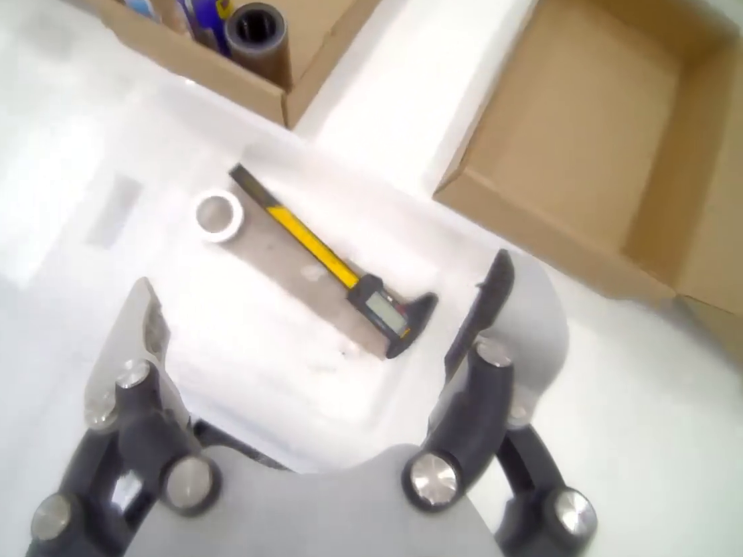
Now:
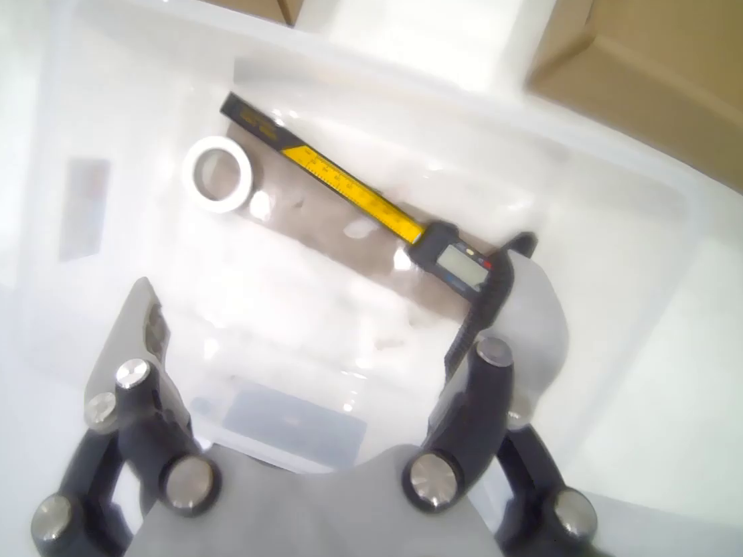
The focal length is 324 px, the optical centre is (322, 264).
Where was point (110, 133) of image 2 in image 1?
[139, 172]
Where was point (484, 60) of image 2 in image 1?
[410, 176]
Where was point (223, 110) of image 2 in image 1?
[230, 173]
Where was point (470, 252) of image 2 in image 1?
[390, 299]
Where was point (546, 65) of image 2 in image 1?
[443, 183]
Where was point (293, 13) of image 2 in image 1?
[292, 125]
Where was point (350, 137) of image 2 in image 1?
[316, 208]
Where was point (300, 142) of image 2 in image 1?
[281, 205]
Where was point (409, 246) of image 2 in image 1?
[347, 290]
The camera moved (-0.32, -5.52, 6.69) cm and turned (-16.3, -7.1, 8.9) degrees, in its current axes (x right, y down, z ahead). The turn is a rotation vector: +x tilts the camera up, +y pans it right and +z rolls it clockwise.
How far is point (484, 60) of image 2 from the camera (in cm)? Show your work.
In image 1: (410, 176)
Lens distortion: too large to triangulate
Estimated depth: about 20.4 cm
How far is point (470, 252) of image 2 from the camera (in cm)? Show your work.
In image 1: (390, 299)
Lens distortion: small
Without the rotation = (390, 299) rotated by (16.3, 7.1, -8.9) degrees = (432, 191)
Parallax in y = 191 - 252 = -61 px
Pixels from centre = 191 - 264 = -73 px
Depth = (focal length * move down - pixels from centre * move ahead) / parallax = (324 * (-5.52) - (-73) * 6.69) / (-61) = (-1788.48 - (-488.37)) / (-61) = -1300.11 / (-61) = 21.3 cm
